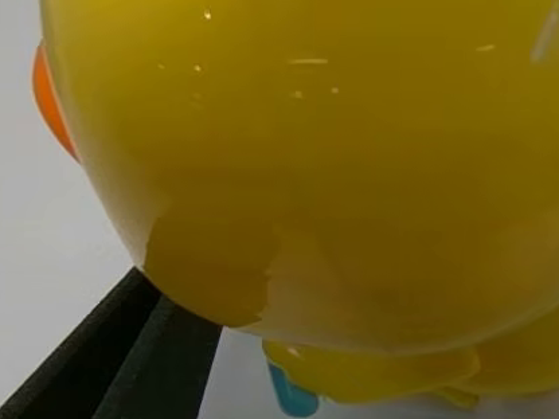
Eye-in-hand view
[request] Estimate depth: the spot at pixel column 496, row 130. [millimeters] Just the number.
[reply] 58
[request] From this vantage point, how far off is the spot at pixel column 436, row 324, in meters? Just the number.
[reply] 0.067
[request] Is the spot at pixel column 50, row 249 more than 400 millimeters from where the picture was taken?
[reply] No
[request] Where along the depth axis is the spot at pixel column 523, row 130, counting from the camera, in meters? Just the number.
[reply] 0.058
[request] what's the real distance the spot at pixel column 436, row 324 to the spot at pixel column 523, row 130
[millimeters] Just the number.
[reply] 17
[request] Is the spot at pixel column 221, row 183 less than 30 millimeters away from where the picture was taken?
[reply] No
